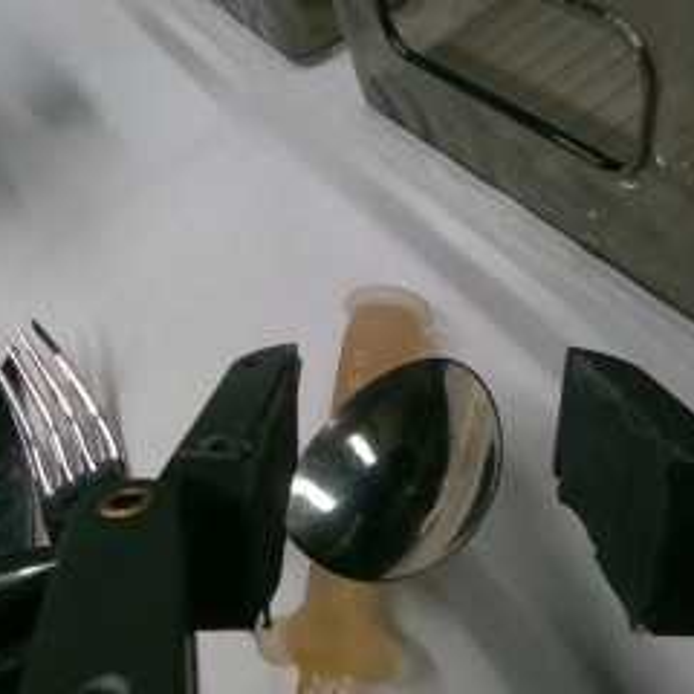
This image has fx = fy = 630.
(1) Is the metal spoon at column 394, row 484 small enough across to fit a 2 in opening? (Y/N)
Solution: Y.
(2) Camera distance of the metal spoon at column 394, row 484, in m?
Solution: 0.101 m.
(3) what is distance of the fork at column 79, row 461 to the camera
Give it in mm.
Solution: 160 mm.
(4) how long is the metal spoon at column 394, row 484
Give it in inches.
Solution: 1.5 in.
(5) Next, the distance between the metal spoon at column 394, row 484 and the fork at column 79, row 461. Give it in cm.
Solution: 9.8 cm.
